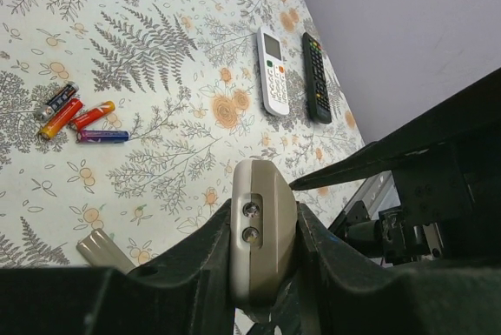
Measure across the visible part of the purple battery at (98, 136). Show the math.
Real size ≈ 4.4 cm
Edge pixels: (76, 136), (128, 137)
Size in pixels = √((128 - 76)² + (137 - 136)²) = 52 px
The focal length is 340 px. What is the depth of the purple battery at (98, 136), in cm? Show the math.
Depth = focal length × real size / size in pixels = 340 × 4.4 / 52 = 28.8 cm
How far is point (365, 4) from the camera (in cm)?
69.2
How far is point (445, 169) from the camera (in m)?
0.19
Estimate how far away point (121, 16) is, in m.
0.36
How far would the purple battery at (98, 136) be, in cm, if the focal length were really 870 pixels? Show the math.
Depth = focal length × real size / size in pixels = 870 × 4.4 / 52 = 73.6 cm
